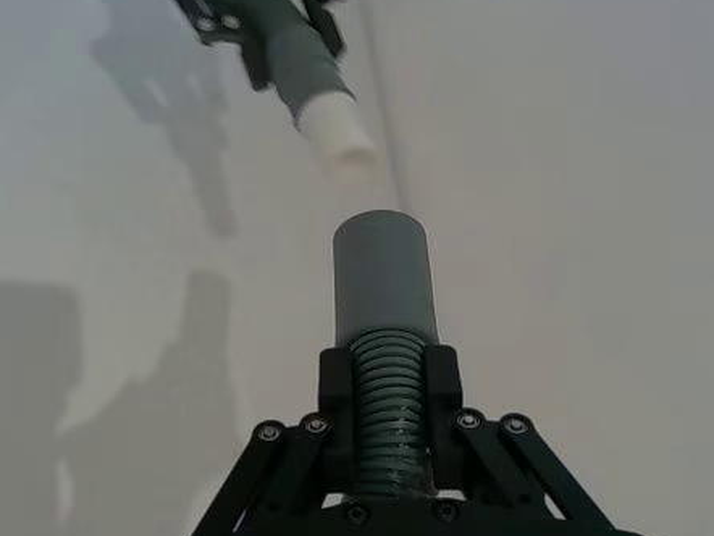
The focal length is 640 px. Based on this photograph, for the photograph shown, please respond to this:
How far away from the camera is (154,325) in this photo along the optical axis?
1.082 ft

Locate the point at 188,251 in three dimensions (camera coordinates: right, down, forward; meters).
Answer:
(-0.096, -0.009, 0.361)

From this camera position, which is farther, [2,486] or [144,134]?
[144,134]

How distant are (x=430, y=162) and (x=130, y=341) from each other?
0.344m

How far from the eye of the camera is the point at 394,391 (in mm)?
163

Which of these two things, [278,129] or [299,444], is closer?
[299,444]

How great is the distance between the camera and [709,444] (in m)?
0.403

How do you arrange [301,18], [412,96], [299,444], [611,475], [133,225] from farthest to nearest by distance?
[412,96]
[611,475]
[133,225]
[301,18]
[299,444]

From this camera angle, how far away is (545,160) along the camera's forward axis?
527 mm

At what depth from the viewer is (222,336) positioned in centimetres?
35.5

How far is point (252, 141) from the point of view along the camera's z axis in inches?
16.95

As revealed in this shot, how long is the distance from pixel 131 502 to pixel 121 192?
16.1 centimetres

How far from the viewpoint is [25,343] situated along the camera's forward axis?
0.935ft

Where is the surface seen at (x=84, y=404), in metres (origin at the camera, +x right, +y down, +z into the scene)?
(-0.126, 0.063, 0.293)

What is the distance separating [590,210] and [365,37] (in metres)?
0.278

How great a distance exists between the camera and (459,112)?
57.6cm

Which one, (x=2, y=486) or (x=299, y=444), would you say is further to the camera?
(x=2, y=486)

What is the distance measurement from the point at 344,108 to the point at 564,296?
1.060 ft

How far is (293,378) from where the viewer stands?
1.242 ft

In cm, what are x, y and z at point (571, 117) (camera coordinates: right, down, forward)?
(17.4, -12.3, 51.8)

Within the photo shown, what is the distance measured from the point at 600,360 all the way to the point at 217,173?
304 mm

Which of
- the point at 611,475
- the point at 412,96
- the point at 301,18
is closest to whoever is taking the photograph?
the point at 301,18

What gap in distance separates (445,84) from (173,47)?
0.870 feet
